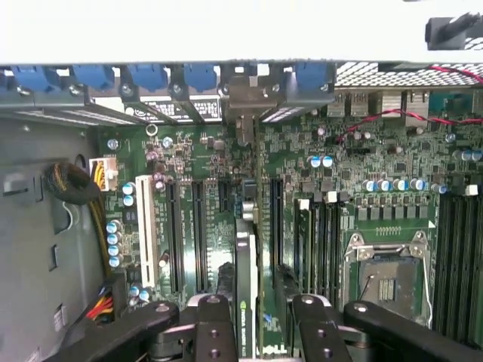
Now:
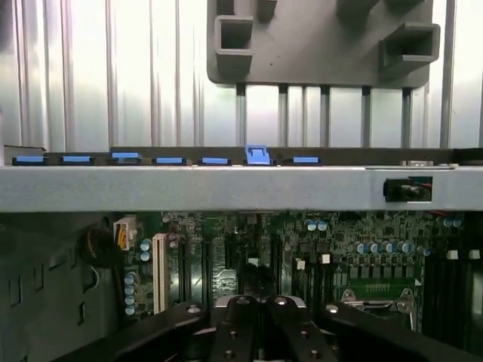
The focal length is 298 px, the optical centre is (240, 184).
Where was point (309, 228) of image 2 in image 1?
[313, 164]
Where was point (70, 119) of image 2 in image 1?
hidden
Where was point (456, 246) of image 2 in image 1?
[475, 181]
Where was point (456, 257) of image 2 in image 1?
[475, 192]
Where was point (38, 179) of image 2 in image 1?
out of view
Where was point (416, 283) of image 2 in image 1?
[430, 226]
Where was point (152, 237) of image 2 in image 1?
[135, 178]
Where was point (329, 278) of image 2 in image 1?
[335, 220]
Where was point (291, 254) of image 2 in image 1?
[293, 195]
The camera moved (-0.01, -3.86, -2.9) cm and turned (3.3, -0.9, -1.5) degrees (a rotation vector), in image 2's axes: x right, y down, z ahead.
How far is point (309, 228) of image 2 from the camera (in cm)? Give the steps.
In image 1: (313, 164)
Lens distortion: small
Without the rotation = (313, 164) rotated by (-3.3, 0.9, 1.5) degrees = (318, 183)
Disparity in y = 183 - 228 = -45 px
Pixels from centre = 183 - 184 = -1 px
Depth = (focal length × move down - pixels from centre × move ahead) / disparity = (298 × (-3.86) - (-1) × (-2.9)) / (-45) = (-1150.28 - 2.9) / (-45) = -1153.18 / (-45) = 25.6 cm
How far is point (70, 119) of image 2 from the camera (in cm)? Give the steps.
In image 1: hidden, so can't triangulate
Depth ≈ 26.8 cm
